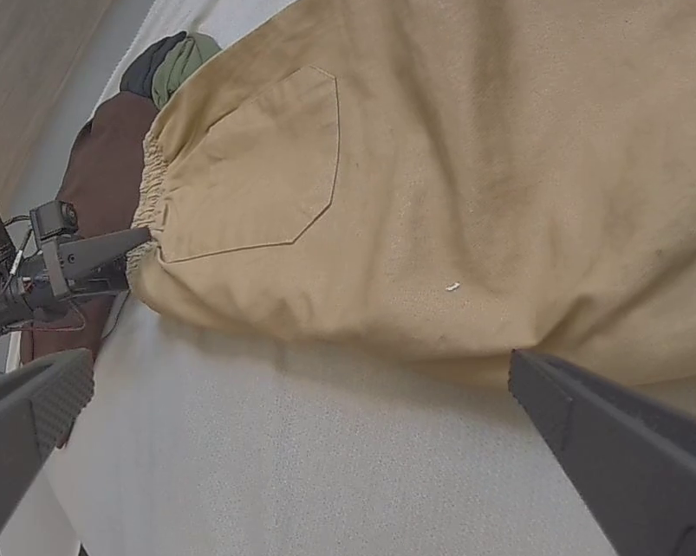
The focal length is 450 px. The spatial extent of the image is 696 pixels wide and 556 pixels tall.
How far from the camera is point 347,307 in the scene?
18.9 cm

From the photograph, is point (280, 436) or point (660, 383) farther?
point (280, 436)

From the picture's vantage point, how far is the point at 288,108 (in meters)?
0.275

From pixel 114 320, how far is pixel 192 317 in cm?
21.2

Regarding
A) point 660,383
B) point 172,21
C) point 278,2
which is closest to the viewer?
point 660,383

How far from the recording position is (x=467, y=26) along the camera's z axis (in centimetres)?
17.6

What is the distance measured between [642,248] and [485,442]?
8.8 centimetres

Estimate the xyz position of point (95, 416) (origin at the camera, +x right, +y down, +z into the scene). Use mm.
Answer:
(-238, 148, 409)

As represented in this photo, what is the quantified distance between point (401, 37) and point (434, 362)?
0.507 feet

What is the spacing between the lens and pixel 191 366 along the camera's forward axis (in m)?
0.318

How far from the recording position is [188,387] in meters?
0.313

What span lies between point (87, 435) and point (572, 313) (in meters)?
0.443

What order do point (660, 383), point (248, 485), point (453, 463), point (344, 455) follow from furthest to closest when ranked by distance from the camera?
point (248, 485), point (344, 455), point (453, 463), point (660, 383)

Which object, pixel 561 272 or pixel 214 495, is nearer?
pixel 561 272

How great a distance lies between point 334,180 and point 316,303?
6.9cm

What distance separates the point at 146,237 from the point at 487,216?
26.2 centimetres

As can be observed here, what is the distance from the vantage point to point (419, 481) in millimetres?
185

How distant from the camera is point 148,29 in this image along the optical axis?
759 millimetres

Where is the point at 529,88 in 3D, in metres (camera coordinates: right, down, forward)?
(0.080, -0.076, 0.175)

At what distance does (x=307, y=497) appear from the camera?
0.219 metres

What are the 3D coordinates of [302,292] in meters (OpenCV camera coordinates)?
(-0.020, 0.007, 0.210)

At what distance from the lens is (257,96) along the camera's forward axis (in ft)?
0.978

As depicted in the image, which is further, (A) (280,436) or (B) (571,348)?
(A) (280,436)
